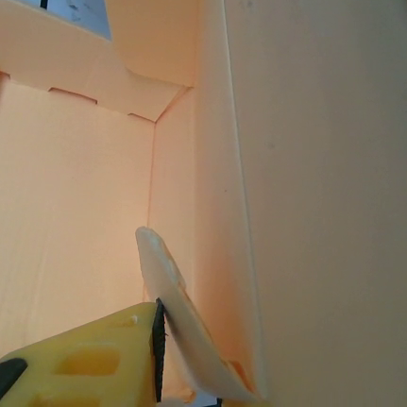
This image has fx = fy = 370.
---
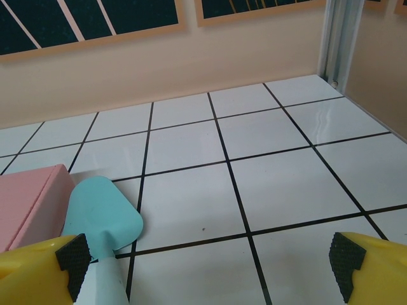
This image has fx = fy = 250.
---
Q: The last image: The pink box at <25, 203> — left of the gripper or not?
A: yes
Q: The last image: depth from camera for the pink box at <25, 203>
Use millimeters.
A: Close to 216 mm.
